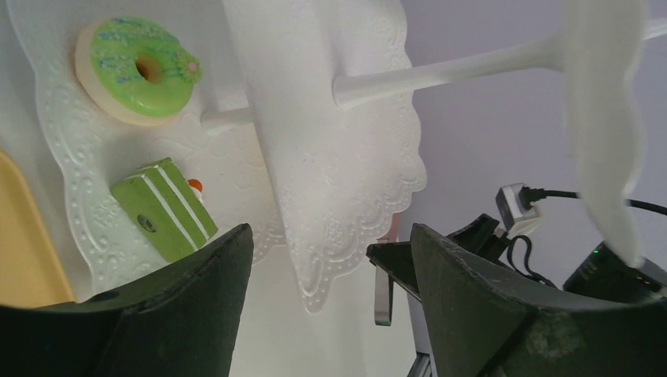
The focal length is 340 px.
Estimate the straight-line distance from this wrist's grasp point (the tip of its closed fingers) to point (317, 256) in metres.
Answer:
0.02

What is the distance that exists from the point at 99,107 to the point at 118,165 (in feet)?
0.12

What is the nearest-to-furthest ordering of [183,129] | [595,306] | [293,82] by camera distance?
[595,306], [293,82], [183,129]

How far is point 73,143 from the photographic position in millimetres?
197

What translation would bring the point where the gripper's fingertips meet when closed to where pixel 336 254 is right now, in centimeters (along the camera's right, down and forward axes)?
(0.2, 1.7, 3.2)

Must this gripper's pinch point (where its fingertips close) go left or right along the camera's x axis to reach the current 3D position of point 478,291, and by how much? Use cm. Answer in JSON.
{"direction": "right", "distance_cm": 3.6}

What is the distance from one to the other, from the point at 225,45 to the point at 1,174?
18.8 cm

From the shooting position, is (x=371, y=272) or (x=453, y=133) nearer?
(x=371, y=272)

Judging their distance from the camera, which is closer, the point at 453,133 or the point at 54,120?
the point at 54,120

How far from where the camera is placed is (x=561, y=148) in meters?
0.49

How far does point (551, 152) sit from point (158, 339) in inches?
22.45

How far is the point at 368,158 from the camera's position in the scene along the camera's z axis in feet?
0.74

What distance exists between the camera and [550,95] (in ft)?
1.59

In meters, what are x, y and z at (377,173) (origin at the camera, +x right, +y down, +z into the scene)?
(0.030, -0.011, 0.235)

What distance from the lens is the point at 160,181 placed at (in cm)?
21.2

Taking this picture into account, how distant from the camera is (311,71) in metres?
0.17

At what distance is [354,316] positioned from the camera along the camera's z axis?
0.46m

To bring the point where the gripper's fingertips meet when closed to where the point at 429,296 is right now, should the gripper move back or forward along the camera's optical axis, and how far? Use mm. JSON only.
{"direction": "back", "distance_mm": 28}

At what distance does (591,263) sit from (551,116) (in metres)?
0.30

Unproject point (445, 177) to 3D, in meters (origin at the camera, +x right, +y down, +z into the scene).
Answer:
(0.194, -0.022, 0.594)

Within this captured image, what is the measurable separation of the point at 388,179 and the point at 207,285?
6.82 inches

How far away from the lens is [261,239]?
0.32 meters

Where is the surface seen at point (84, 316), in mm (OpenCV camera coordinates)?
(-36, 19, 49)

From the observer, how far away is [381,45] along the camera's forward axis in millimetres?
241

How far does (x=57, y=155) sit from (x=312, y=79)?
0.15 m

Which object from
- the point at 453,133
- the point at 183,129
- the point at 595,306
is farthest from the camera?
the point at 453,133
